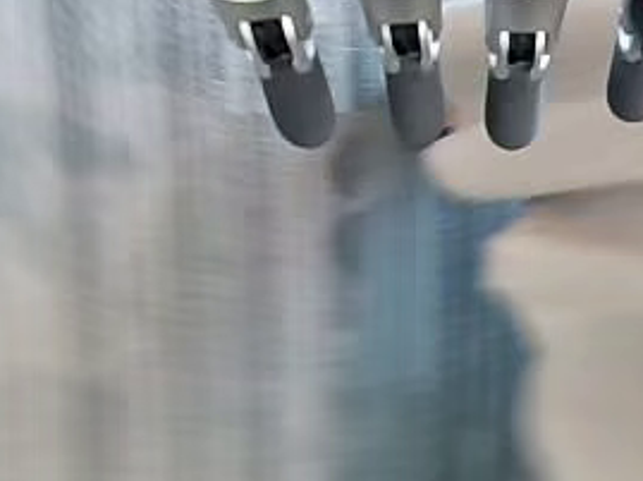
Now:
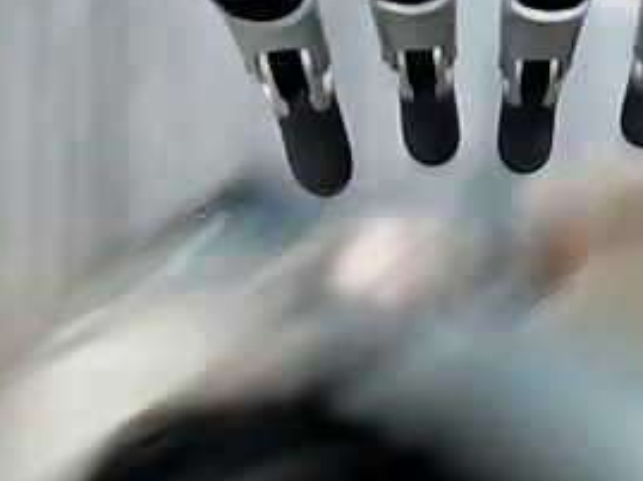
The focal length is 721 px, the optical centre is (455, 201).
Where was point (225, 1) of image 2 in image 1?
on the gripper
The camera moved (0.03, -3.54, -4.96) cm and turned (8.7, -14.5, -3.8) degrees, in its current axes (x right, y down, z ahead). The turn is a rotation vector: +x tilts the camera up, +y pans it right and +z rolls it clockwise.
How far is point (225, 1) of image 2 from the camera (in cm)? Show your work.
Match in image 1: it moves with the camera, so can't triangulate
Depth by eye ≈ 11.5 cm
